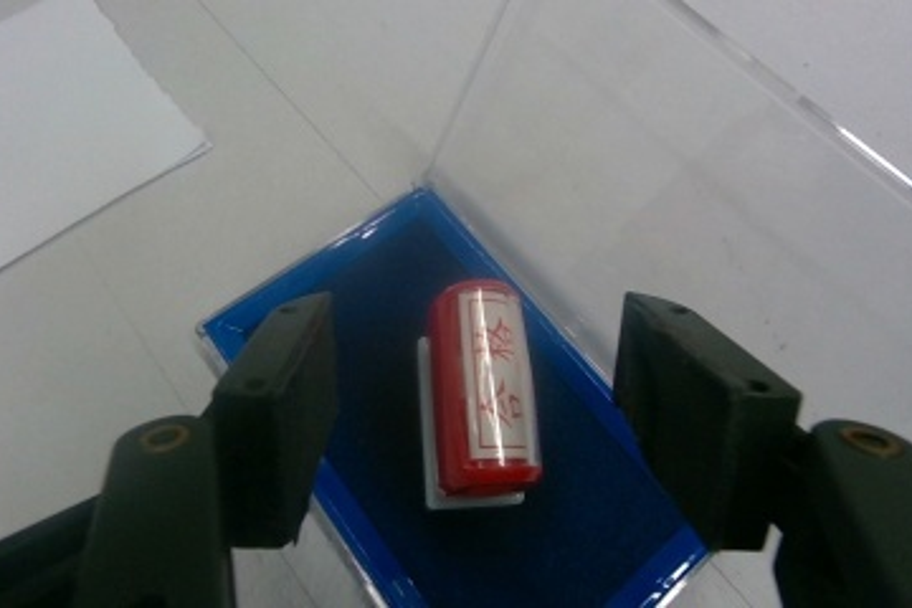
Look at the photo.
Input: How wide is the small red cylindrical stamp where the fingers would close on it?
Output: That'd be about 23 mm.
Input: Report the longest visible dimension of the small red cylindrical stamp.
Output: It's about 51 mm long.
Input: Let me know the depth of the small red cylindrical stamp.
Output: Maybe 129 mm.
